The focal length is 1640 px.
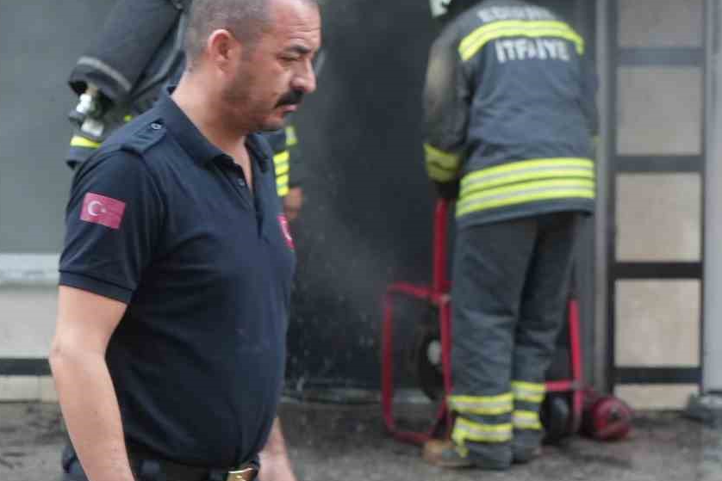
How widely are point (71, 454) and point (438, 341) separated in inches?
181

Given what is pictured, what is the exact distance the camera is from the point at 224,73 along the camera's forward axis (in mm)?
3066

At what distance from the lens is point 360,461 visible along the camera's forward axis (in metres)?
7.17

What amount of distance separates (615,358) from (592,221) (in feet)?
2.25

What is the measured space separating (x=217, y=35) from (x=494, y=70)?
401 cm

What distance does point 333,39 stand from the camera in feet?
26.6

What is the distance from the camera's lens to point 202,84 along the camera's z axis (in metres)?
3.09

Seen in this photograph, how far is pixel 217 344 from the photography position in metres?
3.02

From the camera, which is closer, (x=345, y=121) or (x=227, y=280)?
(x=227, y=280)

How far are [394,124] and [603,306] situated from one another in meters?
1.38

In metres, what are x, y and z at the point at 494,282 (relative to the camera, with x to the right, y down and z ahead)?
(0.57, 0.18, 7.02)

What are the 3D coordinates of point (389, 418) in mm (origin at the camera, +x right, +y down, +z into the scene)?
(130, 831, 7624)

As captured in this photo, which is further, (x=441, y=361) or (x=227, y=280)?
(x=441, y=361)

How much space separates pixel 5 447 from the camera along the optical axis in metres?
7.23

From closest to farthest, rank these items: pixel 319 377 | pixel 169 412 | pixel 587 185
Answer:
1. pixel 169 412
2. pixel 587 185
3. pixel 319 377

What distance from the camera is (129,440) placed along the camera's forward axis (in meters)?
3.01

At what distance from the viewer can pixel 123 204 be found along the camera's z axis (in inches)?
113

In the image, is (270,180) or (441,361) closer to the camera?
(270,180)

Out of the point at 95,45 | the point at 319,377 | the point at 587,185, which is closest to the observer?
the point at 95,45

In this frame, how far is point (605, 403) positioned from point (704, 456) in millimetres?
520

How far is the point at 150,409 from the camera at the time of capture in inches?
118

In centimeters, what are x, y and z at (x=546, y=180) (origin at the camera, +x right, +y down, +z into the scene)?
(78, -25, 692)

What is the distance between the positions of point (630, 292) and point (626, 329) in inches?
7.4
